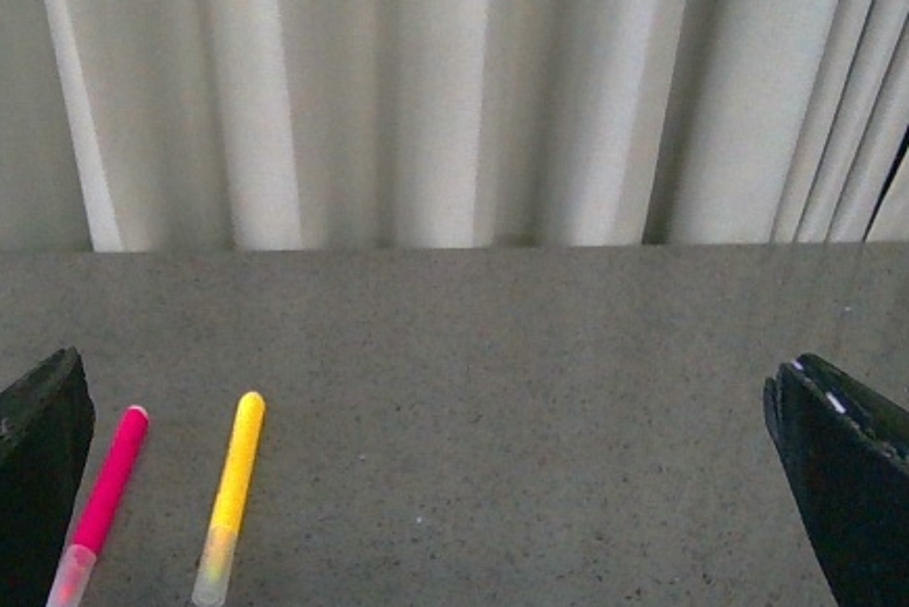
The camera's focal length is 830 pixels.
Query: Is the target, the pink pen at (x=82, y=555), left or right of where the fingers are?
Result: left
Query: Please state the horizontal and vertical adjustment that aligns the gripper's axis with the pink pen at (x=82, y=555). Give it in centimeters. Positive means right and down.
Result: (-14, 29)
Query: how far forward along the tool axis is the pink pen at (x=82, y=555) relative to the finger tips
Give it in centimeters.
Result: 18
